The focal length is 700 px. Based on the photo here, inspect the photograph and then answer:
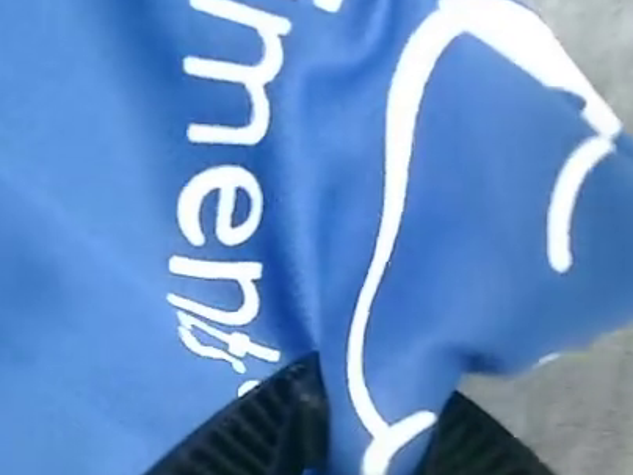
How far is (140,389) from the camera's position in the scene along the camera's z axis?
0.150 m

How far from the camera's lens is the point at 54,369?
15.0 cm

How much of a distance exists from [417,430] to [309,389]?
0.065 ft

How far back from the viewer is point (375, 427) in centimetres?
11.6

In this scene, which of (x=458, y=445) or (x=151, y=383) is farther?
(x=151, y=383)

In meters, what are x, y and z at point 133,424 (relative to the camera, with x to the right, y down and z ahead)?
(-0.038, 0.039, 0.152)

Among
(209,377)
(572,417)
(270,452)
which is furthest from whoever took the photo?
(572,417)

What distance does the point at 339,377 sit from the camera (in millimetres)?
122

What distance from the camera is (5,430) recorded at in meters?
0.153

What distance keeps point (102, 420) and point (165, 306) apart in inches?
1.14

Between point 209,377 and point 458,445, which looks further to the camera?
point 209,377

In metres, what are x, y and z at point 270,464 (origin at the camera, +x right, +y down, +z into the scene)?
(-0.007, 0.032, 0.101)

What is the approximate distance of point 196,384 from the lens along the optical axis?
0.149 m

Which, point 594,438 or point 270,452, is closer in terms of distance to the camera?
point 270,452

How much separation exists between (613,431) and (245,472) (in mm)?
118

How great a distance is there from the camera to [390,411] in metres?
0.116

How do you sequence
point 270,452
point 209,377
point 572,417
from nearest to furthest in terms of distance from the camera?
point 270,452, point 209,377, point 572,417

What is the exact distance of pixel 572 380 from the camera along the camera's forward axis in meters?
0.170

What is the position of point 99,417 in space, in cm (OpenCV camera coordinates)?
(-4.4, 3.7, 15.2)

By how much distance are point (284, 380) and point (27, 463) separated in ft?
0.222

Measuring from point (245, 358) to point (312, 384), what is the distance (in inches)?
1.13

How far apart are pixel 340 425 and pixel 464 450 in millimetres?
24

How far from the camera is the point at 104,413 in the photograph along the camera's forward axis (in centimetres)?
15.2
